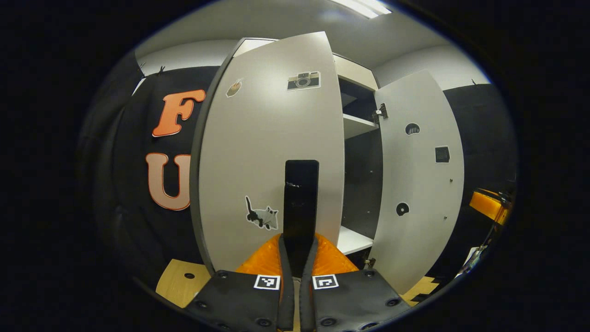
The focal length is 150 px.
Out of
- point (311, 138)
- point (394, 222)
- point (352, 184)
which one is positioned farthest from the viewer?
point (352, 184)

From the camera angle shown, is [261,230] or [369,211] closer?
[261,230]

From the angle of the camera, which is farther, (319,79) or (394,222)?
(394,222)

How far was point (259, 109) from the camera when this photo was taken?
0.533 ft

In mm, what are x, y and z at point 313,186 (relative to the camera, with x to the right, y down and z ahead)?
(16, 18, 121)

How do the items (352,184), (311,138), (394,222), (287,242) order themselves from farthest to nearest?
(352,184)
(394,222)
(311,138)
(287,242)

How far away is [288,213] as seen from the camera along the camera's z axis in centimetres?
12.1

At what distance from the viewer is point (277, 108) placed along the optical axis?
0.165 metres

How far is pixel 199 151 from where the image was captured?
0.144 metres

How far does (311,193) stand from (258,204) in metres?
0.069

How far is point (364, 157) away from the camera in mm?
453

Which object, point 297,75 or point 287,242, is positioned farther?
point 297,75

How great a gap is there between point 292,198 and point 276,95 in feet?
0.473

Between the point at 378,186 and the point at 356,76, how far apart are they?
1.246 feet

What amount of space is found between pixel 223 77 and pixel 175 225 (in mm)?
677

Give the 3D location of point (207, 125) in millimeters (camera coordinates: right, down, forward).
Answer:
(-104, -59, 148)

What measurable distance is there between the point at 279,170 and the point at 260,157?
0.086 ft

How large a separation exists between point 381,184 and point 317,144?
315 millimetres

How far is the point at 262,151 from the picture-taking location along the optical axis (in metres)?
0.161

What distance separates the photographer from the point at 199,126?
143 millimetres

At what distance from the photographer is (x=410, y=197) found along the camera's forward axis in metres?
0.262

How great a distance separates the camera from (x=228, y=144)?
154 millimetres

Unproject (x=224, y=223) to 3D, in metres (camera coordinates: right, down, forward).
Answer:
(-0.085, 0.076, 0.153)
